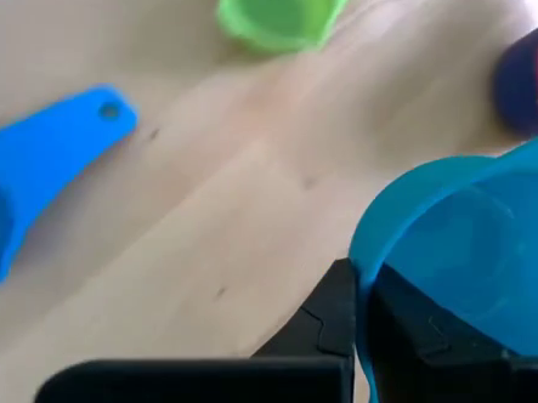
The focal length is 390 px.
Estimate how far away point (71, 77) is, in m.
0.21
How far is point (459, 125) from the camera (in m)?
0.28
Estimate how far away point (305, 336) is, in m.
0.06
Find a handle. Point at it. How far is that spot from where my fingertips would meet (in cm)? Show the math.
Where the fingertips would meet: pixel (356, 276), depth ≈ 11.0 cm
Handle: pixel (29, 155), depth ≈ 18.3 cm
Forward = object depth - fingertip depth = 18.3 - 11.0 = 7.3 cm
Right of the fingertips ≈ -14.7 cm
Down from the fingertips ≈ -4.3 cm
Straight-line distance = √(forward² + right² + down²) = √(7.3² + (-14.7)² + (-4.3)²) = 17.0 cm
